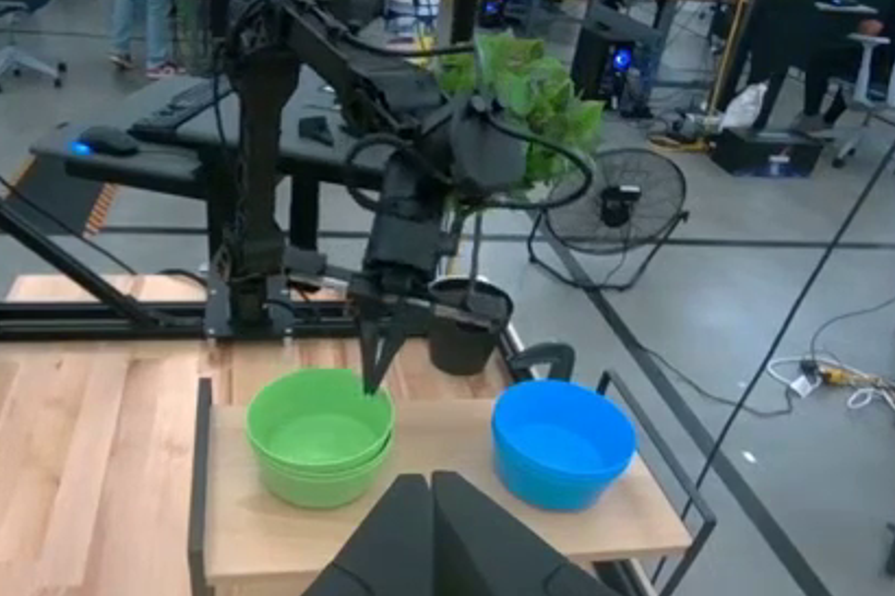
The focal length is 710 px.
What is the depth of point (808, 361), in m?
2.60
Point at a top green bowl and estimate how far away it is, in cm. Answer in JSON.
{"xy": [317, 424], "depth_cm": 62.7}
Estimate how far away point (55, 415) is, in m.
0.84
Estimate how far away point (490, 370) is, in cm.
98.8
